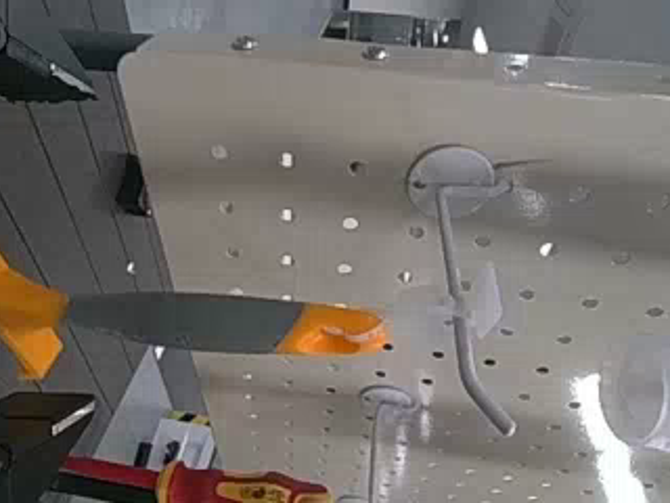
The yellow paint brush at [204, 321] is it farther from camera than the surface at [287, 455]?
no
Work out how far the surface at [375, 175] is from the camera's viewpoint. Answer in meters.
about 0.188 meters
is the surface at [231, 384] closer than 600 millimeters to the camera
yes
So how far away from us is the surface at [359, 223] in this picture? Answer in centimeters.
about 20.5 centimeters
